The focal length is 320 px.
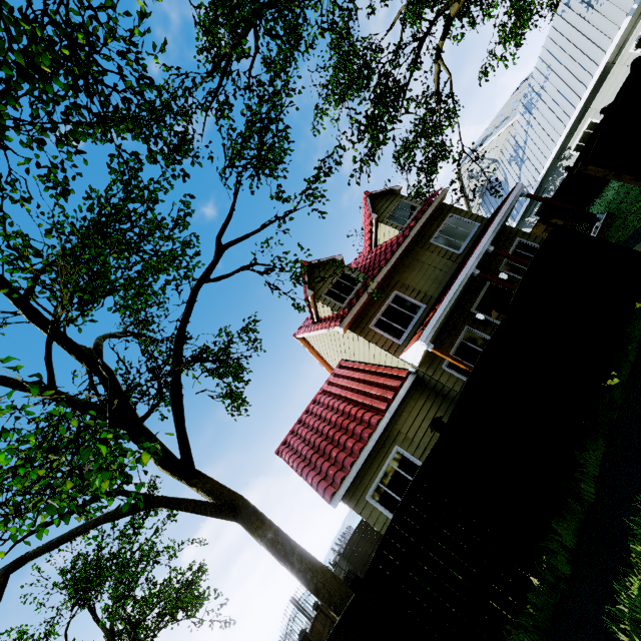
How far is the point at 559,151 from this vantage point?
19438 millimetres

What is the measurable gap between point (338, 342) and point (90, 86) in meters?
11.2

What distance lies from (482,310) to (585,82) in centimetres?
1440

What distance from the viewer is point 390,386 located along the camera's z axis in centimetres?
1195

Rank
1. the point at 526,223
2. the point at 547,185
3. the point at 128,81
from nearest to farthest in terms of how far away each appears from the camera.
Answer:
the point at 128,81, the point at 547,185, the point at 526,223

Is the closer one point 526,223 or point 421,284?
point 421,284

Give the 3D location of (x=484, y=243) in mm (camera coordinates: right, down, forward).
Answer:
(5720, -2676, 11195)

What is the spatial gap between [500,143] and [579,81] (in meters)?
7.34

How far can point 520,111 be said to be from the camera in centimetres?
2145

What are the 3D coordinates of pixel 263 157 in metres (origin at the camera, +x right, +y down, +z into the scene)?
(-1.86, -5.35, 10.53)

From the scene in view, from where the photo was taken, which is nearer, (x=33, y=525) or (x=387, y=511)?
(x=33, y=525)

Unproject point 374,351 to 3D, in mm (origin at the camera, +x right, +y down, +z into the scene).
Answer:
(2096, 1195, 12539)

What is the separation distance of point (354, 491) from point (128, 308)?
880 cm

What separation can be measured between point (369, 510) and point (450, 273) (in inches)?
366

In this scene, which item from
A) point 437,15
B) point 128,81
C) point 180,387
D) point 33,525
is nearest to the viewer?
point 33,525

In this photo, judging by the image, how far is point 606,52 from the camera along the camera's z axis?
15.0m

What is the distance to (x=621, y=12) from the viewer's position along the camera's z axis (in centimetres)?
1395

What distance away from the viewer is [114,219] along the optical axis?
11305mm

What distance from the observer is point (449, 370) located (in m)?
11.2

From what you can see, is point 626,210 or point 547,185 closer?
point 626,210

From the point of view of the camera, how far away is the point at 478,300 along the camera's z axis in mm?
12391

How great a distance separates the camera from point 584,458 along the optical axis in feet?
17.4

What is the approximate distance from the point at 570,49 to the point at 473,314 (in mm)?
16517
